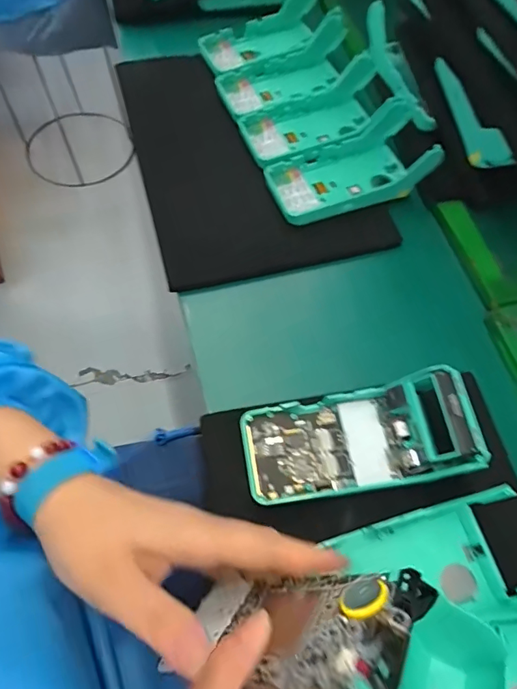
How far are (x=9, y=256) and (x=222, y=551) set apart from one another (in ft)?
5.150

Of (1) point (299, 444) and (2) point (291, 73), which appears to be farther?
(2) point (291, 73)

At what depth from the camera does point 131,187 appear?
1.563 m

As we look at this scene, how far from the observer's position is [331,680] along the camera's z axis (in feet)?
0.614

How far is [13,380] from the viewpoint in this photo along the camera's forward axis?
315mm

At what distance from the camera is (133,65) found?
568 millimetres

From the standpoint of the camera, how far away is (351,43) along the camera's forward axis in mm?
566

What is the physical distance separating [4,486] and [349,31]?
0.613 m

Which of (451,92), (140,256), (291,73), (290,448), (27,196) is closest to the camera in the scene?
(290,448)

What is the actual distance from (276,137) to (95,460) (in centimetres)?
41.3

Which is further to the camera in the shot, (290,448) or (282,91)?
(282,91)

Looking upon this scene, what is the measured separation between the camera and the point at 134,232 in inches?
62.97

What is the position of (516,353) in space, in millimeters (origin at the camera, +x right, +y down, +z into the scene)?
(241, 8, 419)

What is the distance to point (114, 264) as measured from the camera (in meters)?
1.638

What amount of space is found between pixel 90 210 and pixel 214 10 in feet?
3.415

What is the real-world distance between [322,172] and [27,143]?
1.329 metres

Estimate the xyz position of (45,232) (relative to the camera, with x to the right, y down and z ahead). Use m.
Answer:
(-0.719, -0.379, 1.511)

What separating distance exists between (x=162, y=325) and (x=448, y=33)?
143.0 cm

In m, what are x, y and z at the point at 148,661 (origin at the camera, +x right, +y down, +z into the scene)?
(-0.084, 0.242, 0.342)

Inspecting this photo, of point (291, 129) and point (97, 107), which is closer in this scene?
point (291, 129)

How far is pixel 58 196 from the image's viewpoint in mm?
1484

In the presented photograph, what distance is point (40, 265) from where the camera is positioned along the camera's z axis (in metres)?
1.557

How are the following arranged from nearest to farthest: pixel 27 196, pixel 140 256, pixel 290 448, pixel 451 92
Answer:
pixel 290 448 → pixel 451 92 → pixel 27 196 → pixel 140 256
